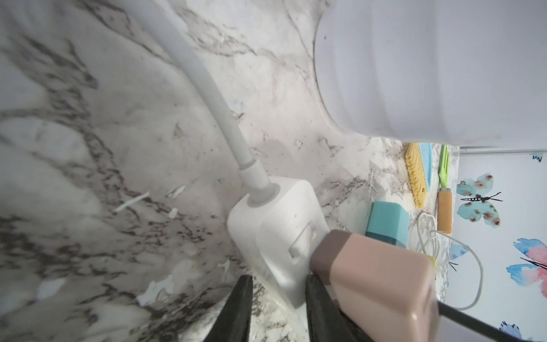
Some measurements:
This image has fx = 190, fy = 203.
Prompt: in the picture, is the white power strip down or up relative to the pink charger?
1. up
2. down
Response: 1

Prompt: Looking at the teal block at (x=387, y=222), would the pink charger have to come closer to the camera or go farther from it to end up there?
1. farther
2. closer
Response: 1

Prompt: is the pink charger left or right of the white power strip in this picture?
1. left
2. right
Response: 2

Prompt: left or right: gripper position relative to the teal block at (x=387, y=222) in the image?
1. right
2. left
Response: 2

